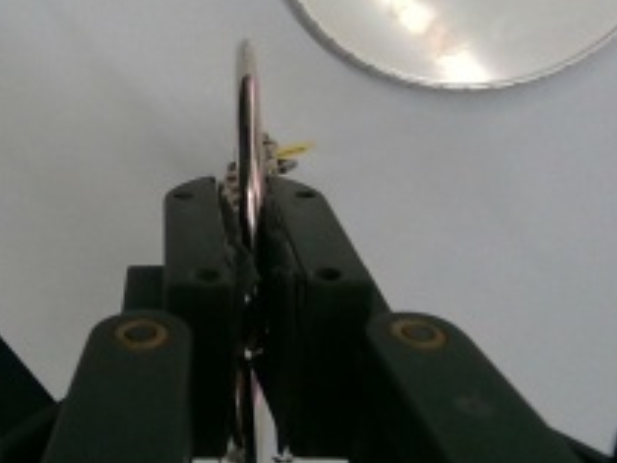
Input: As seen in the photo, which lies farther from the camera: pixel (476, 263) or pixel (104, 432)? Format: JSON
Output: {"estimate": "pixel (476, 263)"}
Input: I need to know which is nearer the camera, pixel (329, 331) or pixel (172, 122). Format: JSON
Output: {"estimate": "pixel (329, 331)"}
Input: Tell me how far into the scene pixel (314, 169) sits, measured from the camera. I need it in centimetres. Format: JSON
Output: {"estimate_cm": 29.9}
